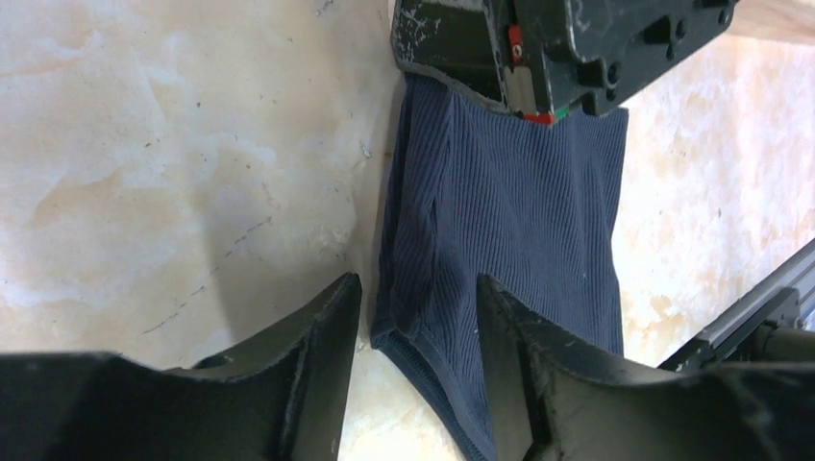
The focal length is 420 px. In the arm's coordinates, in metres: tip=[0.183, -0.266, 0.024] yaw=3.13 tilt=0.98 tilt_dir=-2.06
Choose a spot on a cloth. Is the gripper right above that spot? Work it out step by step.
Cloth: at (505, 184)
Going straight down, the gripper lands at: (400, 280)
Offset right in the picture ≈ 0.058 m
Offset up in the picture ≈ 0.039 m
Picture right, in the arm's axes = (cos(yaw), sin(yaw)) = (cos(3.13), sin(3.13)) = (-1.000, 0.012)
Picture up, in the arm's axes = (-sin(yaw), cos(yaw)) = (-0.012, -1.000)
Move = offset right × picture right + offset up × picture up = 0.058 × (-1.000, 0.012) + 0.039 × (-0.012, -1.000) = (-0.058, -0.038) m
New position = tip + move = (0.183, -0.266) + (-0.058, -0.038) = (0.125, -0.304) m
Length of the move = √((-0.058)² + (-0.038)²) = 0.069 m
Lined up (within 0.02 m)? 0.069 ≥ 0.02, so no
